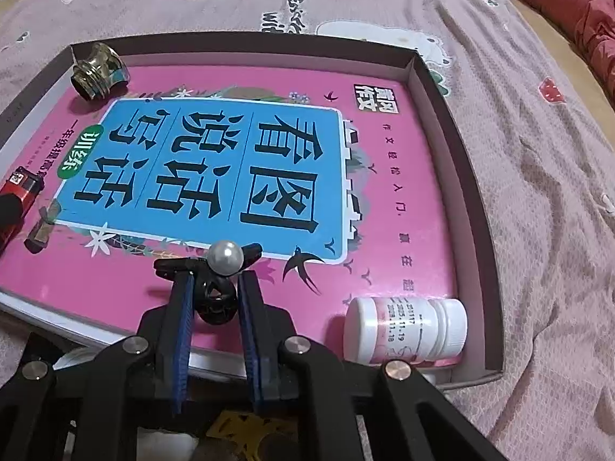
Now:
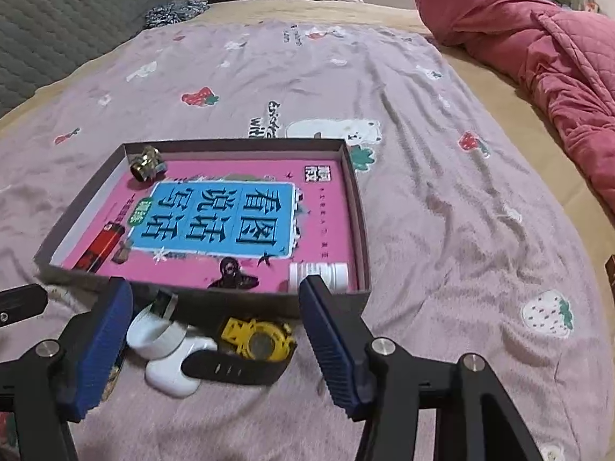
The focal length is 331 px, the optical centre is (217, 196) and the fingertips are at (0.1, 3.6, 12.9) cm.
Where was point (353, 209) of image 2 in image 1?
[448, 168]
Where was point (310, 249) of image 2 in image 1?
[380, 245]
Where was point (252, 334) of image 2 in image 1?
[265, 435]
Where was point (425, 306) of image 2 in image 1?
[535, 354]
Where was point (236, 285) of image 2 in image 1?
[243, 326]
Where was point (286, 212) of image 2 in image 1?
[332, 163]
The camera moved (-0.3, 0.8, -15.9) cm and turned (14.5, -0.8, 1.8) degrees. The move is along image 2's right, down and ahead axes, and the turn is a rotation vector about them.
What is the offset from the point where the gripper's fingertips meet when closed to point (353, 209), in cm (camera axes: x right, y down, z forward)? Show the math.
Match in image 1: (448, 168)
Lens distortion: too large to triangulate
Estimated depth ≈ 30.9 cm
Right of the camera ≈ 13.5 cm
Down from the camera ≈ 1.3 cm
Offset = (right, down, depth) − fingertips = (13.5, 1.3, 30.9) − (0.1, 3.6, 12.9) = (13.4, -2.3, 18.0) cm
Between the fingers? no
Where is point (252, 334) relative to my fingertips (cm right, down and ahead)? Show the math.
Match in image 1: (265, 435)
Lens distortion: too large to triangulate
Estimated depth ≈ 23.5 cm
Right of the camera ≈ 2.6 cm
Down from the camera ≈ 10.5 cm
Offset = (right, down, depth) − fingertips = (2.6, 10.5, 23.5) − (0.1, 3.6, 12.9) = (2.5, 6.9, 10.6) cm
Between the fingers? no
